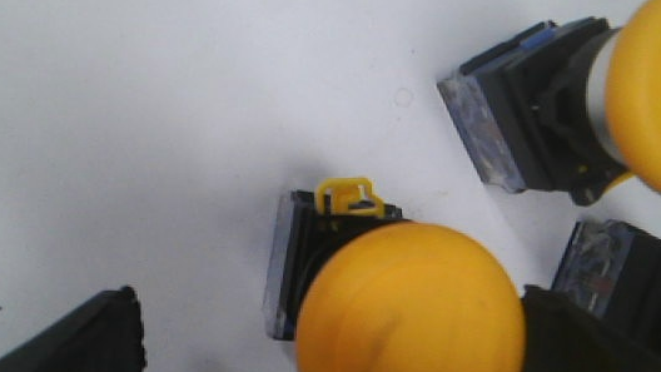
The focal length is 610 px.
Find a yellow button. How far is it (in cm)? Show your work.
Pixel: (412, 323)
Edges: (297, 343), (523, 343)
Size in the image = 523 − 297 = 226 px
True size ≈ 3.7 cm
Depth = focal length × true size ÷ size in the image = 610 × 3.7 ÷ 226 = 10.0 cm
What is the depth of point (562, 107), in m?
0.125
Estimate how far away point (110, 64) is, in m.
0.155
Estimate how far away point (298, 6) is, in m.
0.164
